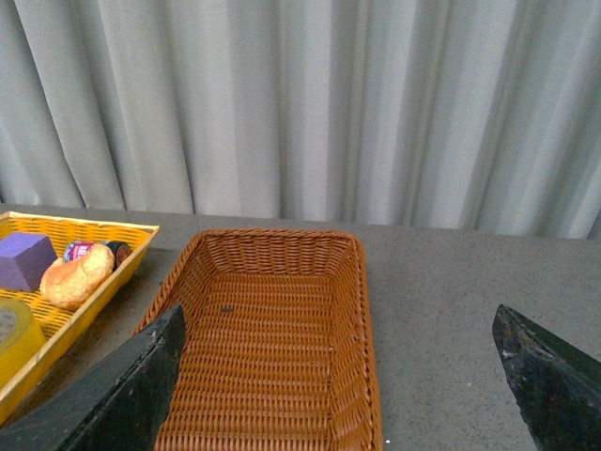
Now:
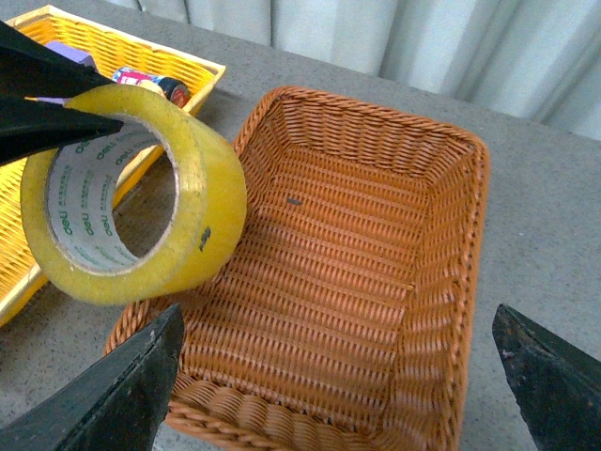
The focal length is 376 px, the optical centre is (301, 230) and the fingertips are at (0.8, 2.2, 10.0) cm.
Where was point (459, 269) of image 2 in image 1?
[356, 316]
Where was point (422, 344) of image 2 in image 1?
[345, 380]
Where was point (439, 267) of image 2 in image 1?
[345, 324]
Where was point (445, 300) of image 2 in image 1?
[353, 342]
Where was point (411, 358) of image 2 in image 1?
[340, 394]
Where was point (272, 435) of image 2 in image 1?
out of view
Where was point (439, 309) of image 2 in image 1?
[351, 350]
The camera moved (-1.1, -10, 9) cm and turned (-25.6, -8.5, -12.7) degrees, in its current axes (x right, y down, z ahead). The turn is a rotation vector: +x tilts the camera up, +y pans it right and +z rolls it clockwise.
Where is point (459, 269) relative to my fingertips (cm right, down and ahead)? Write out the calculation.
In image 1: (356, 316)
Lens distortion: small
Without the rotation = (356, 316) rotated by (25.6, 8.5, 12.7) degrees = (412, 163)
Disparity in y = 163 - 269 = -106 px
Pixels from centre = 163 - 230 = -67 px
Depth = (focal length × move down - pixels from centre × move ahead) / disparity = (376 × (-10) - (-67) × 9) / (-106) = (-3760 - (-603)) / (-106) = -3157 / (-106) = 29.8 cm
Right of the camera ≈ 12.7 cm
Down from the camera ≈ 3.1 cm
Offset = (right, down, depth) - fingertips = (12.7, 3.1, 29.8) - (0.8, 2.2, 10.0) = (11.9, 0.9, 19.8) cm
Between the fingers? no
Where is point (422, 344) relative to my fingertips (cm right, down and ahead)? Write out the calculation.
In image 1: (345, 380)
Lens distortion: small
Without the rotation = (345, 380) rotated by (25.6, 8.5, 12.7) degrees = (383, 219)
Disparity in y = 219 - 344 = -125 px
Pixels from centre = 219 - 230 = -11 px
Depth = (focal length × move down - pixels from centre × move ahead) / disparity = (376 × (-10) - (-11) × 9) / (-125) = (-3760 - (-99)) / (-125) = -3661 / (-125) = 29.3 cm
Right of the camera = (x - centre x) × depth / focal length = (422 - 301) × 29.3 / 376 = 9.4 cm
Down from the camera = (y - centre y) × depth / focal length = (344 - 230) × 29.3 / 376 = 8.9 cm
Offset = (right, down, depth) - fingertips = (9.4, 8.9, 29.3) - (0.8, 2.2, 10.0) = (8.6, 6.7, 19.3) cm
Between the fingers? no
